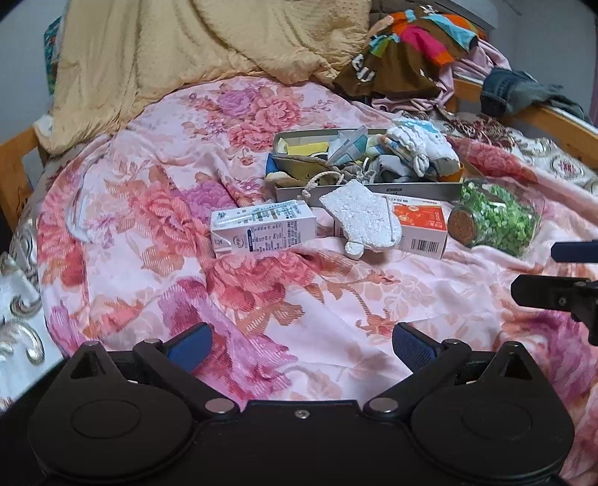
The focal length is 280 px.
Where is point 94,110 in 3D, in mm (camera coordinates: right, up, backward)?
(-609, 431, -560)

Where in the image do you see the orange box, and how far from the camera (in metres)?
(422,226), 0.275 metres

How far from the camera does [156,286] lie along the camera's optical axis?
0.658 ft

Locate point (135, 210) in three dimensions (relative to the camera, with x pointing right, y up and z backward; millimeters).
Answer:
(-175, 49, -253)

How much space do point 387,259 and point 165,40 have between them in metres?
0.938

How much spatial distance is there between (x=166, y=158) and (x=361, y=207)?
411 mm

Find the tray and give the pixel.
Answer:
(411, 191)

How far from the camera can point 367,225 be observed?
27.0 cm

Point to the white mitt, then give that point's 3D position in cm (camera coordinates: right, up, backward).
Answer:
(361, 221), at (5.9, 3.7, -27.5)

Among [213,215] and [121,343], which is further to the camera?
[213,215]

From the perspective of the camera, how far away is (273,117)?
665 mm

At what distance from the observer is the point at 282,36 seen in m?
0.781

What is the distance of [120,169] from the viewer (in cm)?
33.6

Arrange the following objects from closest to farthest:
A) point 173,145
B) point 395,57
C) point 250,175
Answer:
point 250,175, point 173,145, point 395,57

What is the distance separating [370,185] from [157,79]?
0.709 meters

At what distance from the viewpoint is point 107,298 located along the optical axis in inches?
6.89

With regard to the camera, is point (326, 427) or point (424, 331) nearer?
point (326, 427)

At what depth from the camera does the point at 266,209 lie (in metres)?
0.308

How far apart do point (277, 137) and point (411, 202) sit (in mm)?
332

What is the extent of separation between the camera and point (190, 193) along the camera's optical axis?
389 mm
